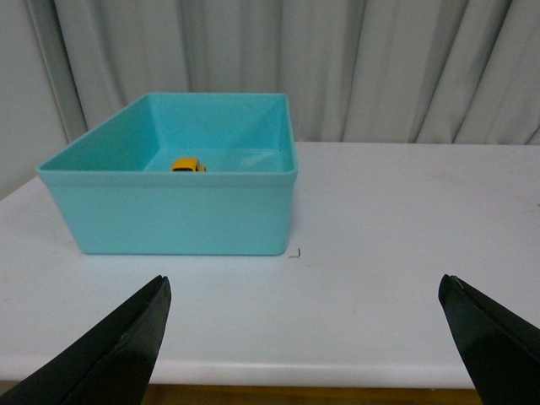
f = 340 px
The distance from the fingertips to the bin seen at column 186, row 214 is 0.256 m.
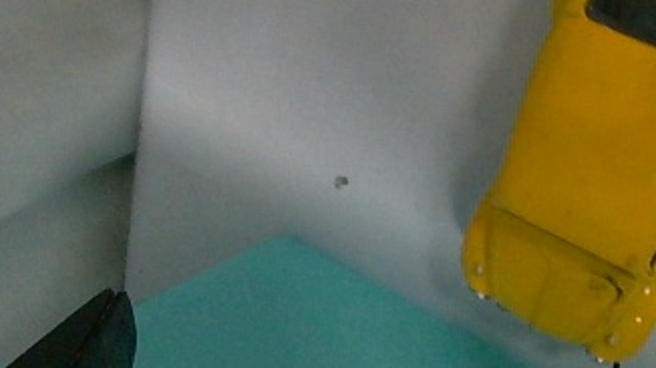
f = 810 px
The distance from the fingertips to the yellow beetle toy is 0.063 m.
